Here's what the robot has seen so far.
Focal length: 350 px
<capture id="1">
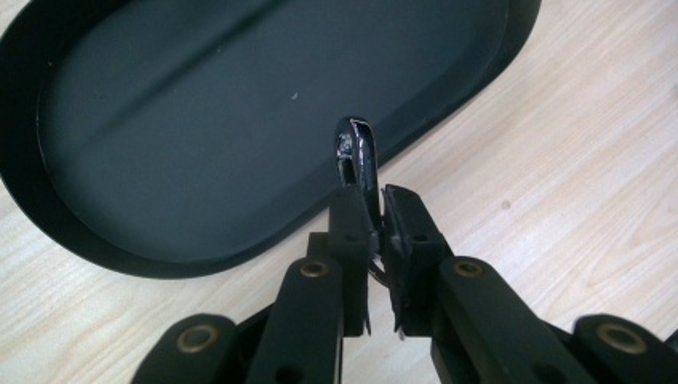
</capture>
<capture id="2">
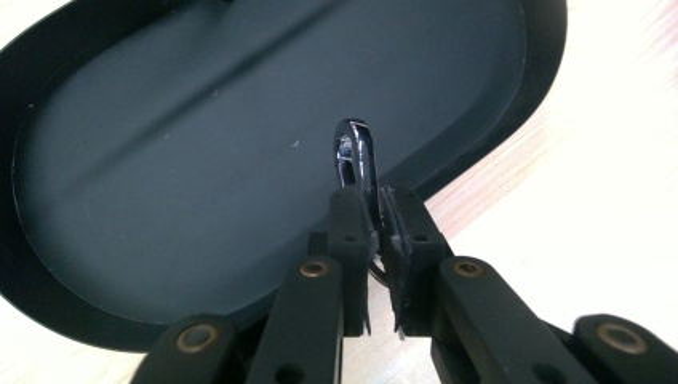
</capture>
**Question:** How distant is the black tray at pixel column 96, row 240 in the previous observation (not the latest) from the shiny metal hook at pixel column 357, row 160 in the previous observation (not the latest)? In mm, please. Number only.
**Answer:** 152

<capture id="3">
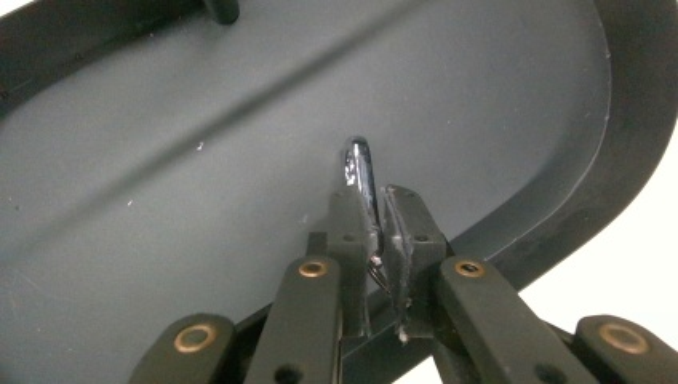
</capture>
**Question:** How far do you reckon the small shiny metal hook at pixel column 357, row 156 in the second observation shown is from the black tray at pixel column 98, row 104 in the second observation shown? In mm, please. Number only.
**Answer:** 138

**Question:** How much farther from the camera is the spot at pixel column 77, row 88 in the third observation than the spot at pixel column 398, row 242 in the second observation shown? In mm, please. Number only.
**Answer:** 39

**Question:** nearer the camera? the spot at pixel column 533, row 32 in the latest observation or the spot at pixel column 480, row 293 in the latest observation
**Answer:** spot at pixel column 480, row 293 in the latest observation

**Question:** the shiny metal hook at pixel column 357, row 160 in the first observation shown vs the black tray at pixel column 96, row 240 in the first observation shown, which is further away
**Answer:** black tray

